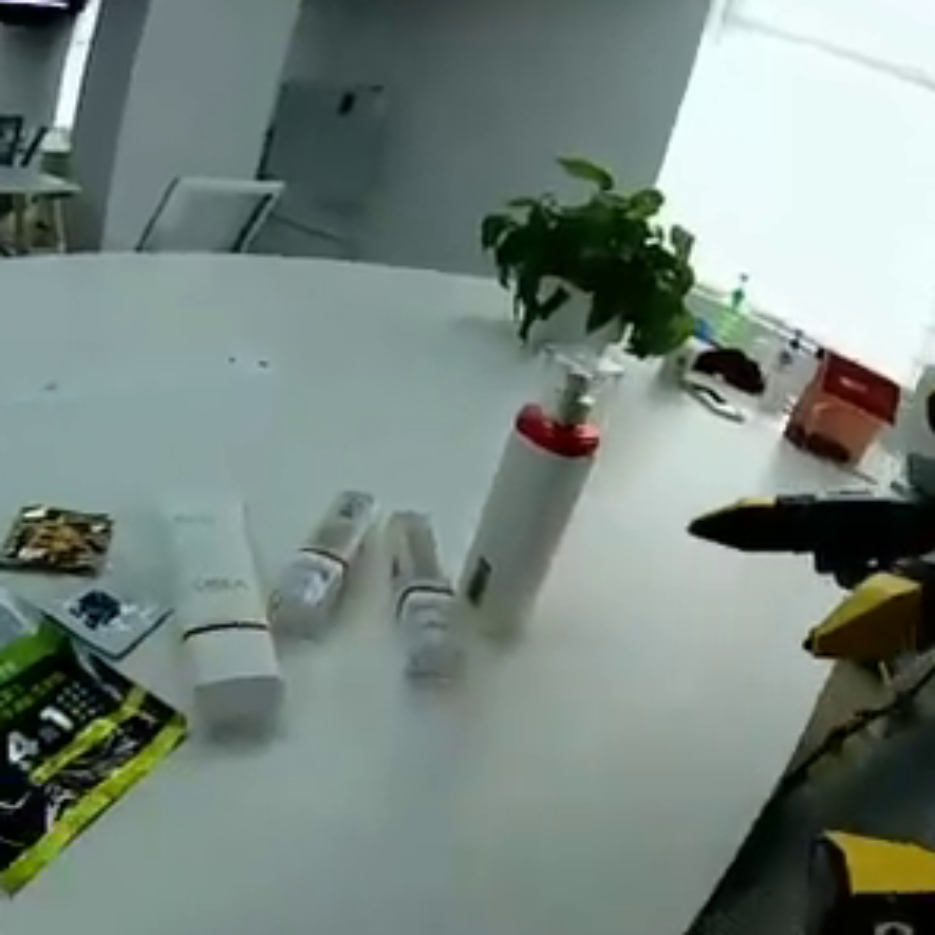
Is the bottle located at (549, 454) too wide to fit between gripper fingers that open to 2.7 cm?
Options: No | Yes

Yes

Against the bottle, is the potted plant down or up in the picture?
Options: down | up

up

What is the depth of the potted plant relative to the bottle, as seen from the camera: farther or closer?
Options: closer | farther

farther

